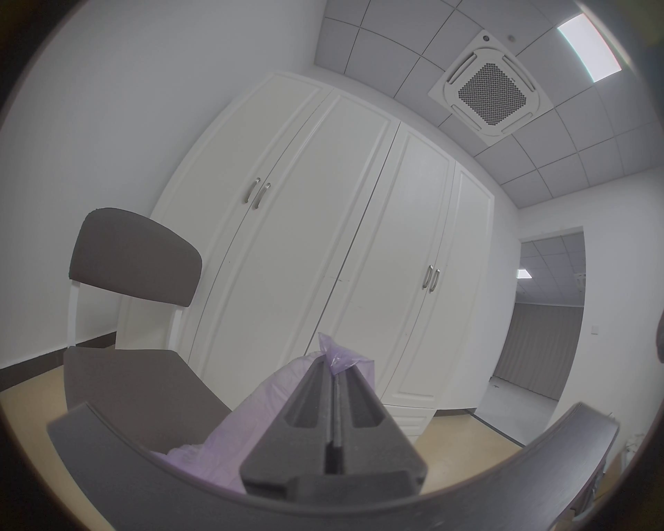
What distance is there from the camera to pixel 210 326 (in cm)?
54.8

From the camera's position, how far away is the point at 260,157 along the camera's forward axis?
0.613 m

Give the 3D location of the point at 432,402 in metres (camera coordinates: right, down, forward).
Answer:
(0.531, 0.712, 0.720)

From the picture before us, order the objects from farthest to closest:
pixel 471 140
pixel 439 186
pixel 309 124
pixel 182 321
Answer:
pixel 471 140
pixel 439 186
pixel 309 124
pixel 182 321

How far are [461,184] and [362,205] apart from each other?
0.656 m

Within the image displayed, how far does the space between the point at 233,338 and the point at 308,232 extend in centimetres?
46.7

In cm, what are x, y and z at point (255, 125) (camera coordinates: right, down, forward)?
(-33.0, -61.0, 61.3)

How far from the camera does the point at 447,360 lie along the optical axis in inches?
29.31

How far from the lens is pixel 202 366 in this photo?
0.529 meters

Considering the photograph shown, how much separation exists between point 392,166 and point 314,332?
2.548 ft

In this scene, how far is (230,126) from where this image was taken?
591 mm

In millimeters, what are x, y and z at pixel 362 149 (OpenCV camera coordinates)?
(137, -516, 702)

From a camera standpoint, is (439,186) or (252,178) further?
(439,186)

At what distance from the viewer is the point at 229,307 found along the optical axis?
567 mm

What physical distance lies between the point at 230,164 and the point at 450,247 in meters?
1.037

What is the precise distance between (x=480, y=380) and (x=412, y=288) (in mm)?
2132

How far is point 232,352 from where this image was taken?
0.559m

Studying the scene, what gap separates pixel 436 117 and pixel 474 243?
1683 mm

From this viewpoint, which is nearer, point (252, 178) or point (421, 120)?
point (252, 178)

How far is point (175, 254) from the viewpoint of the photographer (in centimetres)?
41.8

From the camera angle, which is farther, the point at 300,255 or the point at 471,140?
the point at 471,140

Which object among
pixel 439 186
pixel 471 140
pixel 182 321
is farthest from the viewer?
pixel 471 140

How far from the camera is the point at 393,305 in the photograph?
692 millimetres
